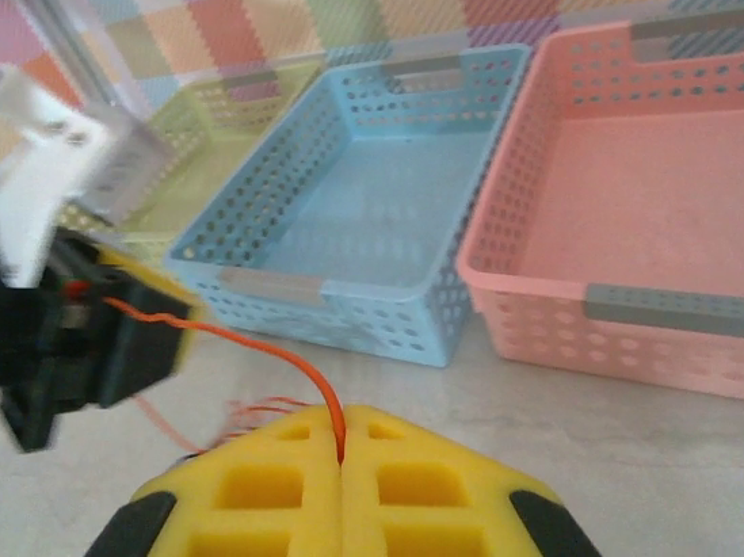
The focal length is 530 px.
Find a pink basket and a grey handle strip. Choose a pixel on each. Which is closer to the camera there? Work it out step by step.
Pink basket: at (617, 251), depth ≈ 35.4 cm
Grey handle strip: at (671, 309), depth ≈ 22.1 cm
Depths: 22.1 < 35.4
Closer: grey handle strip
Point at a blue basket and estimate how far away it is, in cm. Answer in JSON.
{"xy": [325, 244], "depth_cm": 46.7}
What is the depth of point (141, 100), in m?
0.843
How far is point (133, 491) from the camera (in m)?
0.345
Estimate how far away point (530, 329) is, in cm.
29.0
